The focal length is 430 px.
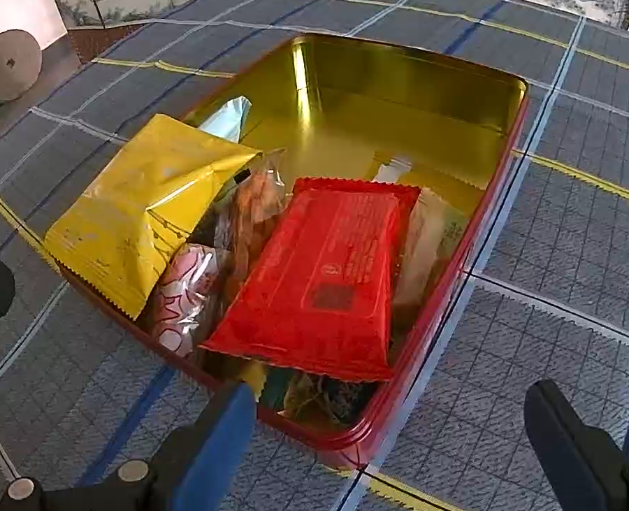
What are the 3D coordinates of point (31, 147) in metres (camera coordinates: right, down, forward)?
(-0.299, -0.110, 0.365)

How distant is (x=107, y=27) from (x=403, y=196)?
6.625 ft

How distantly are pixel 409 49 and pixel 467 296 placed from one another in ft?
0.56

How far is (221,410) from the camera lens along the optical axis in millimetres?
93

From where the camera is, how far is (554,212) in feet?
0.73

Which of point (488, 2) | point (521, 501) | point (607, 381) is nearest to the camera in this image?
point (521, 501)

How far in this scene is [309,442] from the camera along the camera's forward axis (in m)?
0.12

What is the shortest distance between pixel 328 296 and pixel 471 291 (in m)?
0.09

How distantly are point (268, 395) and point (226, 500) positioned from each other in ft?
0.17

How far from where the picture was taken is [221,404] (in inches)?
3.74

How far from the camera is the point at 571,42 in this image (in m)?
0.36

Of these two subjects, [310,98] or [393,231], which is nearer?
[393,231]

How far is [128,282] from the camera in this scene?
0.17m

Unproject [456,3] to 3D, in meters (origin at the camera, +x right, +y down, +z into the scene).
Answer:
(0.160, -0.310, 0.437)

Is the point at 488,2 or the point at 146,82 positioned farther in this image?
the point at 488,2

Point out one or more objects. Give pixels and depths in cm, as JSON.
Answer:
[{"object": "yellow snack bag", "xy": [145, 202], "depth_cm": 17.1}, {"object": "red packet", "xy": [326, 272], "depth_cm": 15.5}]

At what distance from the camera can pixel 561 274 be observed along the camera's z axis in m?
0.20

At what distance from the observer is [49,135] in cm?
37.1
